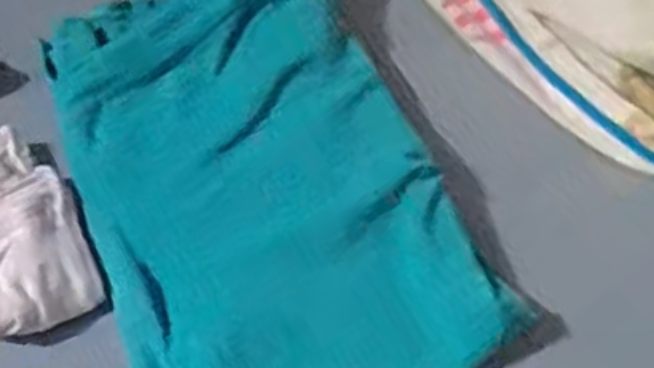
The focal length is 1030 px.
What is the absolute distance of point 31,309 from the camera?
0.577 metres

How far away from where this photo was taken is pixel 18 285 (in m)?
0.575

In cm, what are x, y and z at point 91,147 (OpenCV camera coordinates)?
(-15.1, -2.3, 65.0)

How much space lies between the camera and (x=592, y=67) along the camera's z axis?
715 mm

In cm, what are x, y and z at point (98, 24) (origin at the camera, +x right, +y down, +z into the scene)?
(-15.7, -11.0, 69.4)

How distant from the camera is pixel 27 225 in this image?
1.939ft

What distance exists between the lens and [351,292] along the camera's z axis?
61.2 cm

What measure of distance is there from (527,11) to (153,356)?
35.9 cm

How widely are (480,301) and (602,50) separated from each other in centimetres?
20.0

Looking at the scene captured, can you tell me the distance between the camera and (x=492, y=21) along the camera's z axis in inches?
29.19

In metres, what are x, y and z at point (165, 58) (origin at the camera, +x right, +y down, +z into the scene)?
(-0.106, -0.082, 0.666)

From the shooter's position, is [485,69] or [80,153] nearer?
[80,153]

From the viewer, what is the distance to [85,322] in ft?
1.940

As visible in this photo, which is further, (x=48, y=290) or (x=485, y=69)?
(x=485, y=69)

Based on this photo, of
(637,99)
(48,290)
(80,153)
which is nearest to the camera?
(48,290)

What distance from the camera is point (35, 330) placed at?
22.77 inches

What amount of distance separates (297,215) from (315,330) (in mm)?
71

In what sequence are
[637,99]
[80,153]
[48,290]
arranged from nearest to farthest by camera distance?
[48,290], [80,153], [637,99]

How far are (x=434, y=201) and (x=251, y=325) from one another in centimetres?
13.1

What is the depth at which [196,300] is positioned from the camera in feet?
1.973

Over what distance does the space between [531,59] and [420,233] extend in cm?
17.7

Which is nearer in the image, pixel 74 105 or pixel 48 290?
pixel 48 290

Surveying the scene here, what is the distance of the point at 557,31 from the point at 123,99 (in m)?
0.303
